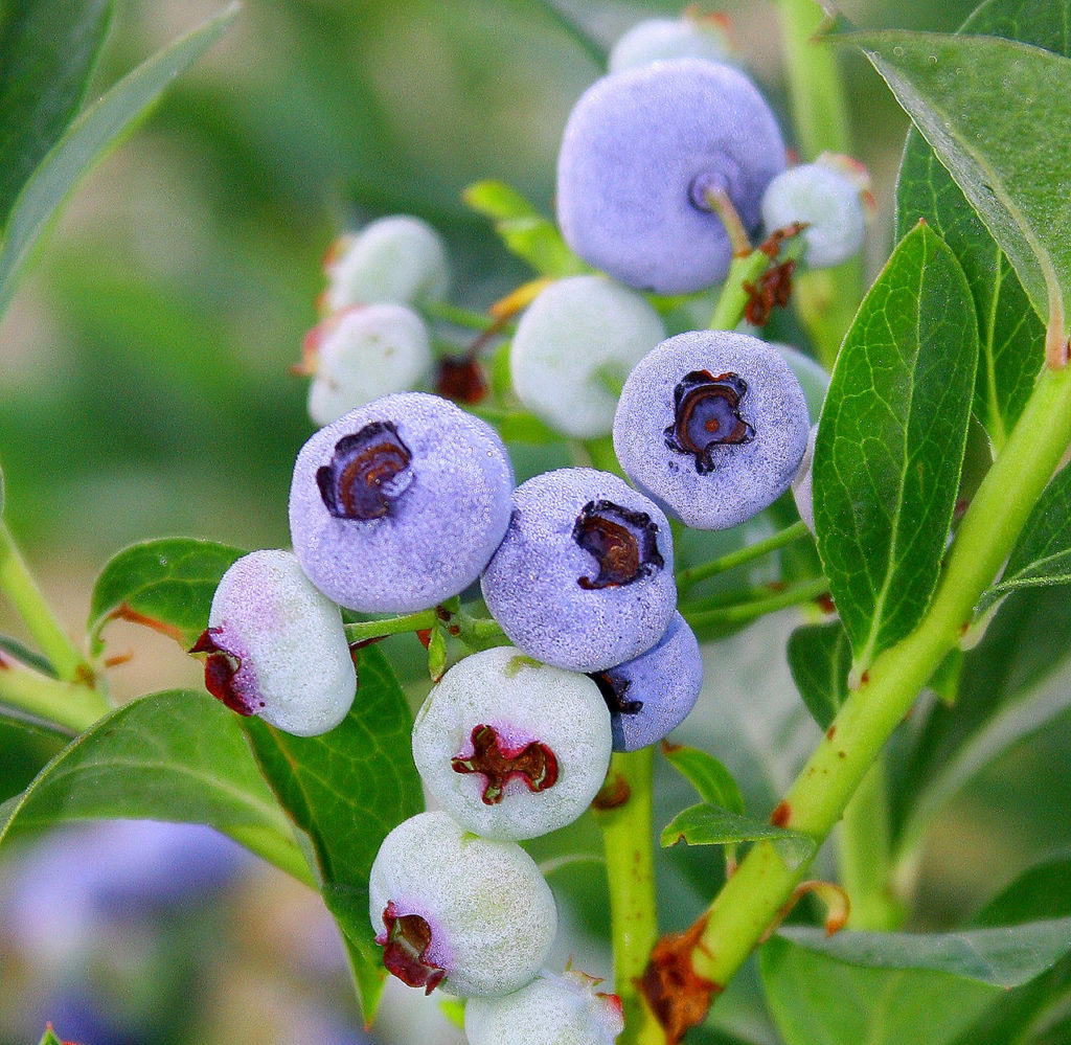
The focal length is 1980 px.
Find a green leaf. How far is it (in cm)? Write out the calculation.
Position in the image: (896, 444)
Edges: (861, 668), (926, 228)
Apparent size = √((926 − 861)² + (668 − 228)²) = 445 px
True size ≈ 3.1 cm
Depth = focal length × true size ÷ apparent size = 1980 × 3.1 ÷ 445 = 13.8 cm
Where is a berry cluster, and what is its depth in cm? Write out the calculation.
Position in the image: (554, 529)
Edges: (390, 963), (698, 27)
Apparent size = √((698 − 390)² + (963 − 27)²) = 985 px
True size ≈ 6.5 cm
Depth = focal length × true size ÷ apparent size = 1980 × 6.5 ÷ 985 = 13.1 cm
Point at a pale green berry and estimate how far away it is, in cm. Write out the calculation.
Position in the image: (514, 744)
Edges: (414, 729), (608, 759)
Apparent size = √((608 − 414)² + (759 − 729)²) = 196 px
True size ≈ 1.2 cm
Depth = focal length × true size ÷ apparent size = 1980 × 1.2 ÷ 196 = 12.1 cm
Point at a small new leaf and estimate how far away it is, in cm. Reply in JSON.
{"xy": [733, 832], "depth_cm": 13.2}
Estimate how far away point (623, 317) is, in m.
0.151
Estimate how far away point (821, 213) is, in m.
0.152
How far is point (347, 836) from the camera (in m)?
0.148
